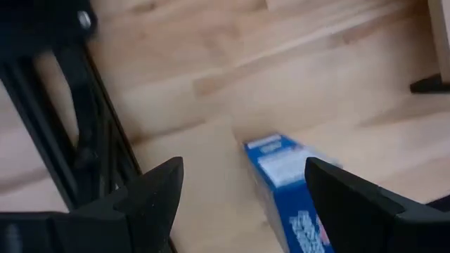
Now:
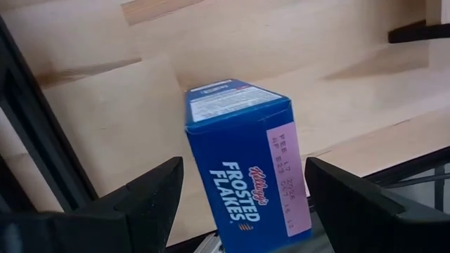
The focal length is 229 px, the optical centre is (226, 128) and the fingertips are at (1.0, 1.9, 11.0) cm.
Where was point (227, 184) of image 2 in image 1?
[301, 230]
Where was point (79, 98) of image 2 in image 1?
[157, 154]
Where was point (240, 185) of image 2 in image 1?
[310, 231]
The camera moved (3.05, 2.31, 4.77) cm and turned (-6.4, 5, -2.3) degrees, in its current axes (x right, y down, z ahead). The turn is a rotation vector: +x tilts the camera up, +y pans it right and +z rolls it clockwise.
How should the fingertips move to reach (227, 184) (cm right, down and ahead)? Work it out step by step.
In image 1: (301, 230)
Lens distortion: small
Without the rotation = (301, 230) rotated by (6.4, -5, 2.3) degrees = (273, 201)
Shift in x = 273 − 227 = 46 px
Pixels from centre = 273 − 226 = 47 px
Depth = (focal length × move right − pixels from centre × move ahead) / shift = (229 × 3.05 − 47 × 4.77) / 46 = (698.45 − 224.19) / 46 = 474.26 / 46 = 10.3 cm
Right of the camera = (x − centre x) × depth / focal length = (227 − 226) × 10.3 / 229 = 0.0 cm
Down from the camera = (y − centre y) × depth / focal length = (184 − 128) × 10.3 / 229 = 2.5 cm
From the fingertips = (right, down, depth) − fingertips = (0.0, 2.5, 10.3) − (1.0, 1.9, 11.0) = (-1.0, 0.6, -0.7) cm
If I closed now, would that point be between the fingertips? yes
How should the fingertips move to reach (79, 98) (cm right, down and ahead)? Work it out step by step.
In image 1: (157, 154)
Lens distortion: small
Without the rotation = (157, 154) rotated by (6.4, -5, 2.3) degrees = (135, 125)
Shift in x = 135 − 79 = 56 px
Pixels from centre = 135 − 226 = -91 px
Depth = (focal length × move right − pixels from centre × move ahead) / shift = (229 × 3.05 − (-91) × 4.77) / 56 = (698.45 − (-434.07)) / 56 = 1132.52 / 56 = 20.2 cm
Right of the camera ≈ -13.2 cm
Down from the camera ≈ -2.7 cm
From the fingertips = (right, down, depth) − fingertips = (-13.2, -2.7, 20.2) − (1.0, 1.9, 11.0) = (-14.2, -4.6, 9.2) cm
If I closed now, would that point be between the fingertips? no
